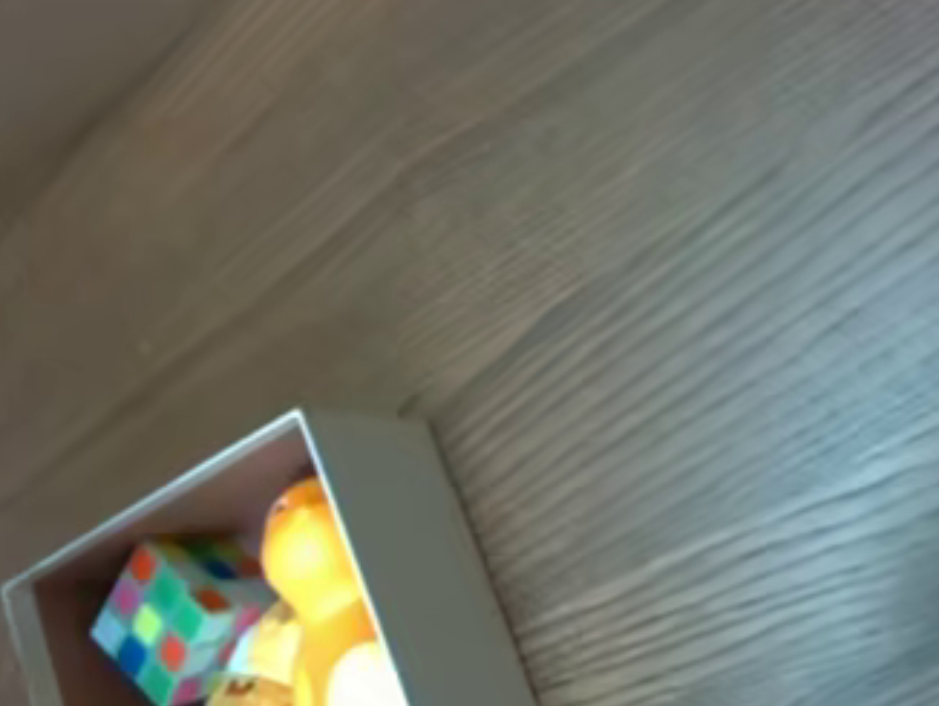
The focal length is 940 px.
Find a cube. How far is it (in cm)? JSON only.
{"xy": [188, 597], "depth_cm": 42.4}
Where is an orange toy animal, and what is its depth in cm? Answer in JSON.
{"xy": [324, 649], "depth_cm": 38.8}
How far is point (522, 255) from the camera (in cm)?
42.6
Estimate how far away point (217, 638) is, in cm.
42.6
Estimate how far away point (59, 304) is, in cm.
55.2
